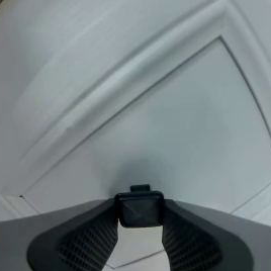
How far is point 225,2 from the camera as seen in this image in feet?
1.31

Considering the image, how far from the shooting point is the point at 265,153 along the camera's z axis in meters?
0.59

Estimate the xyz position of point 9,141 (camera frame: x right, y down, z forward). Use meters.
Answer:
(-0.640, 0.042, 0.662)

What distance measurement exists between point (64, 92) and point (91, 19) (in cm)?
29.7

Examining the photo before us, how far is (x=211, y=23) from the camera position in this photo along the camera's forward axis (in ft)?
1.43

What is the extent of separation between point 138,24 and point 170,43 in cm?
13.6

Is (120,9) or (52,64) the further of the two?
(52,64)

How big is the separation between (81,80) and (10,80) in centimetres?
36.9

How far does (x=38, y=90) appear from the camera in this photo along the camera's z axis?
563mm

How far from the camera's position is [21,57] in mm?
529

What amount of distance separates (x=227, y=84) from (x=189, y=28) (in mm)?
252

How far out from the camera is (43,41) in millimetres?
505

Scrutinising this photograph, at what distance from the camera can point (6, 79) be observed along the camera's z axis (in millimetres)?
566

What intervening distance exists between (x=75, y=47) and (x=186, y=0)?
0.45 metres

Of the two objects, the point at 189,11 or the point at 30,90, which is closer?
the point at 189,11

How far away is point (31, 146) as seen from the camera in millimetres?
648

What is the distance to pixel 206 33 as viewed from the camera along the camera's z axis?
1.478 ft

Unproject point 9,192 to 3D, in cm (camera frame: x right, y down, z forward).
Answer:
(-75.9, 35.3, 76.0)

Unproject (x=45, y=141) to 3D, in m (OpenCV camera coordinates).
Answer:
(-0.402, 0.029, 0.631)

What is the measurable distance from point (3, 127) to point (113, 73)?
62.4 cm

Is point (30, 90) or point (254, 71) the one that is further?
point (30, 90)
